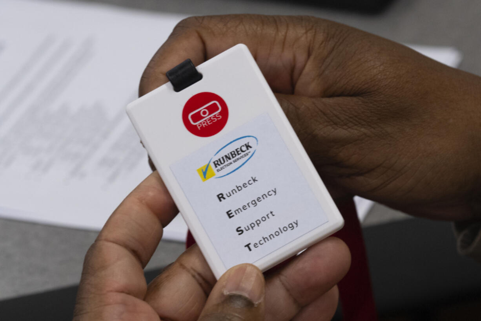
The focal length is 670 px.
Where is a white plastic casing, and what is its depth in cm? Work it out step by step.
Position in the image: (242, 111)
Edge pixels: (169, 82), (296, 251)
Span in pixels = sqrt((296 - 169)**2 + (251 - 82)**2) = 211 px
Physical span ~ 8.6 cm
Distance = focal length * physical span / span in pixels = 670 * 8.6 / 211 = 27.3 cm
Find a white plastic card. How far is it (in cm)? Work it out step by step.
Position in the image: (234, 165)
Edge pixels: (169, 82), (290, 255)
Span in pixels = sqrt((290 - 169)**2 + (255 - 82)**2) = 211 px
Physical span ~ 8.5 cm
Distance = focal length * physical span / span in pixels = 670 * 8.5 / 211 = 27.0 cm
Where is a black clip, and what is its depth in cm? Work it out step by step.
Position in the image: (183, 75)
Edge pixels: (170, 81), (197, 69)
Span in pixels = sqrt((197 - 170)**2 + (81 - 69)**2) = 30 px
Physical span ~ 1.2 cm
Distance = focal length * physical span / span in pixels = 670 * 1.2 / 30 = 26.8 cm
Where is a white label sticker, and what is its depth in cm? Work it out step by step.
Position in the image: (248, 193)
Edge pixels: (212, 142), (285, 243)
Span in pixels = sqrt((285 - 212)**2 + (243 - 142)**2) = 125 px
Physical span ~ 5.0 cm
Distance = focal length * physical span / span in pixels = 670 * 5.0 / 125 = 26.8 cm
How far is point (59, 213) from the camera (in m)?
0.37
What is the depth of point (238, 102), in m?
0.27
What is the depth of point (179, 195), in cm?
26.9
